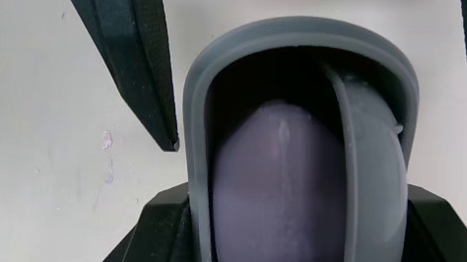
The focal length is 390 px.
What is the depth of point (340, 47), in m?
0.06
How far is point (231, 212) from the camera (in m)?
0.07
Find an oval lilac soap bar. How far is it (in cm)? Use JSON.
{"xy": [280, 191], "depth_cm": 6.0}
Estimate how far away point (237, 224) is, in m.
0.06
